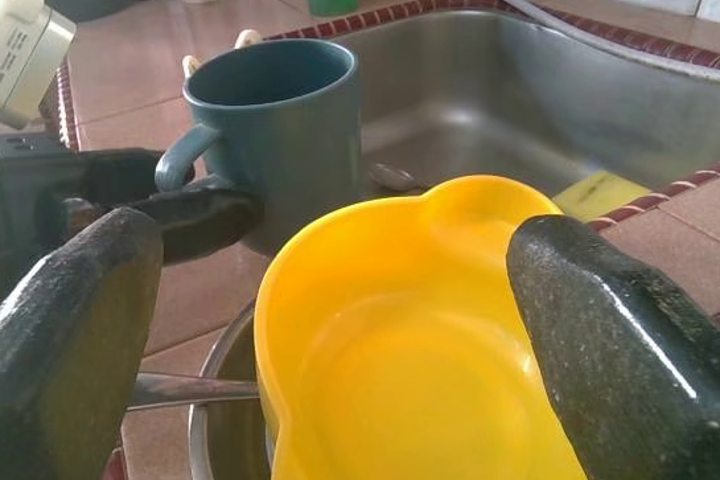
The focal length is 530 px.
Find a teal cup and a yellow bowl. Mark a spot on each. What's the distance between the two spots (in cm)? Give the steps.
Teal cup: at (274, 106), depth ~ 21.7 cm
Yellow bowl: at (410, 414), depth ~ 16.5 cm
Offset across the image ~ 11.5 cm
Depth offset = 21.7 - 16.5 = 5.2 cm
Straight-line distance = sqrt(offset across the image**2 + depth offset**2) = sqrt(11.5**2 + 5.2**2) = 12.6 cm
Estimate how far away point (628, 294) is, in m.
0.068
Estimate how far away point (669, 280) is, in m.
0.071
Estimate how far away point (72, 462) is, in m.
0.063
